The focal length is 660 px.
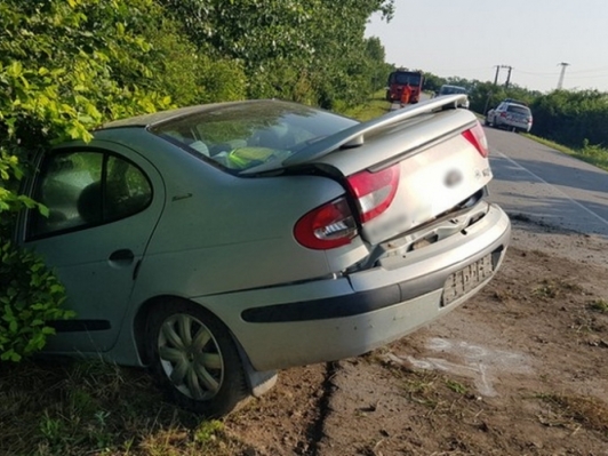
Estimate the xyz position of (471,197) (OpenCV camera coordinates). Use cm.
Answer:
(92, -17, 365)

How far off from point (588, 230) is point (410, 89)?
35.1 m

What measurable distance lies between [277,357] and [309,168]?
87cm

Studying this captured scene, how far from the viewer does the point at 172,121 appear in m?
3.71

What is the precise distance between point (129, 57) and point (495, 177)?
9.71 metres

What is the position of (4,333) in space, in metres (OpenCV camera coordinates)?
(-1.60, 0.56, 3.49)

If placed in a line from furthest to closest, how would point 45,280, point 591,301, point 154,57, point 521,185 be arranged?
point 521,185 → point 154,57 → point 591,301 → point 45,280

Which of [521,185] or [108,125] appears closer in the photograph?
[108,125]

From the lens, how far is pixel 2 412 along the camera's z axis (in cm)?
337

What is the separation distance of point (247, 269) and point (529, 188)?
1079 cm

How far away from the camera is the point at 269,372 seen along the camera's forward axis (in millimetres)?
3204

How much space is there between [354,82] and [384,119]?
2573cm

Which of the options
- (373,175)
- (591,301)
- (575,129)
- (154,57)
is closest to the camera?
(373,175)

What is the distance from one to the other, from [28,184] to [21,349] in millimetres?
941

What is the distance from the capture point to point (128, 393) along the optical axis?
346 cm

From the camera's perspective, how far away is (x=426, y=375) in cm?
386

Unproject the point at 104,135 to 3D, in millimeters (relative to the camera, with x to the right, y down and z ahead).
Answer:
(-1089, -505, 3580)

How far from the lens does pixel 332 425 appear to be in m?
3.27

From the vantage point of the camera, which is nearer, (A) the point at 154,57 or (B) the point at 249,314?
(B) the point at 249,314

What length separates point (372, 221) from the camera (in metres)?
2.91

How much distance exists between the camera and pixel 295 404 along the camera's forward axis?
3.51 m

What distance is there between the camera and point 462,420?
3.37 m

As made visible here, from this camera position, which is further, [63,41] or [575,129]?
[575,129]
